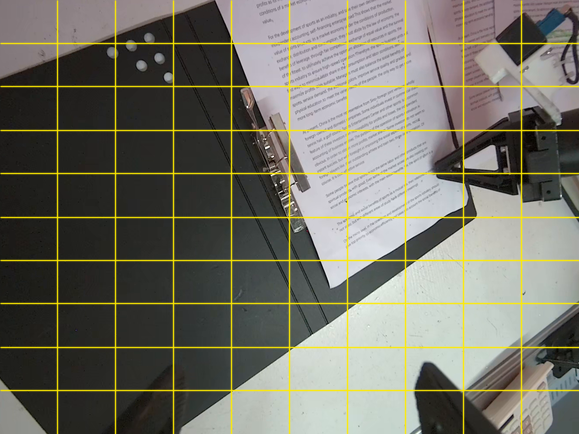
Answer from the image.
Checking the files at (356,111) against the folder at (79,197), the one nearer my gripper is the folder.
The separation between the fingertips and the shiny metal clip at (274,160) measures 21.0 cm.
